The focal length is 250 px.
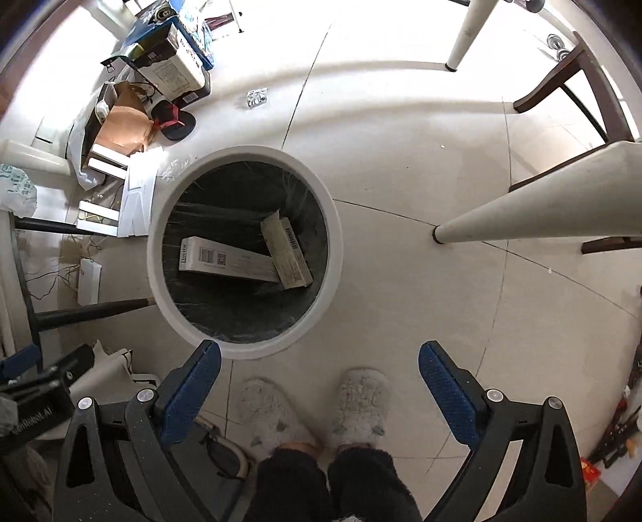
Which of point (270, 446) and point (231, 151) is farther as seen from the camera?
point (270, 446)

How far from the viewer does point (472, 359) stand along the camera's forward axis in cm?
48.3

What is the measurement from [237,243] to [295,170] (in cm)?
20.8

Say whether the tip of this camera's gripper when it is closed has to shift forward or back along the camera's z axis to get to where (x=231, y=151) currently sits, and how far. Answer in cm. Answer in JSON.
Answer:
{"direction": "forward", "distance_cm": 12.9}

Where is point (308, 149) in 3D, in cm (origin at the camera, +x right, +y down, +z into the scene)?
(-2.2, -27.3, 51.3)

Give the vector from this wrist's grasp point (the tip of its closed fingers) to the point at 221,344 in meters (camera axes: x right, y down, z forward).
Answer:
(-0.113, 0.047, 0.134)

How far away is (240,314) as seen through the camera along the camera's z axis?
0.360 metres

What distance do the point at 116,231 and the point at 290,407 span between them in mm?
655

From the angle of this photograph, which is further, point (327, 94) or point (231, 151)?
point (327, 94)

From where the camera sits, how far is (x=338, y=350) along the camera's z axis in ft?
1.671

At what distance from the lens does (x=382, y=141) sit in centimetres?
49.9

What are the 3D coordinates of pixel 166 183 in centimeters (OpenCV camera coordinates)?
(-40.4, -23.3, 54.2)

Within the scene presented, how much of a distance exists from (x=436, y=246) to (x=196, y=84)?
74.7cm

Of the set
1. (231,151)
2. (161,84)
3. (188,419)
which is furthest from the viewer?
(161,84)

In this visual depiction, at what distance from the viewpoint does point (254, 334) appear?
0.292 m

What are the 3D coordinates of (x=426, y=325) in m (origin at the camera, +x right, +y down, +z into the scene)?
(0.232, 0.117, 0.494)

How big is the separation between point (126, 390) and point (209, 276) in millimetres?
403

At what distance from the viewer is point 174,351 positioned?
0.541 metres

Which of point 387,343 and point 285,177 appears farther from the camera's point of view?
point 387,343

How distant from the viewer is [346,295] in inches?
20.00

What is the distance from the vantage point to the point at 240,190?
33.5 centimetres

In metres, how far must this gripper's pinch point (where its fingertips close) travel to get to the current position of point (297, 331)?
0.133

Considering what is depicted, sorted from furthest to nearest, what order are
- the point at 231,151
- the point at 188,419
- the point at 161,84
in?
the point at 161,84 > the point at 231,151 > the point at 188,419

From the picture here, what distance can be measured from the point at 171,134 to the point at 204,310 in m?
0.556

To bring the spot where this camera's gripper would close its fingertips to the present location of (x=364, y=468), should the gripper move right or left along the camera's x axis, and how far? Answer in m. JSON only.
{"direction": "right", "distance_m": 0.082}

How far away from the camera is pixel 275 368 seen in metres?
0.520

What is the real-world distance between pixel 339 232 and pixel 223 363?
449 mm
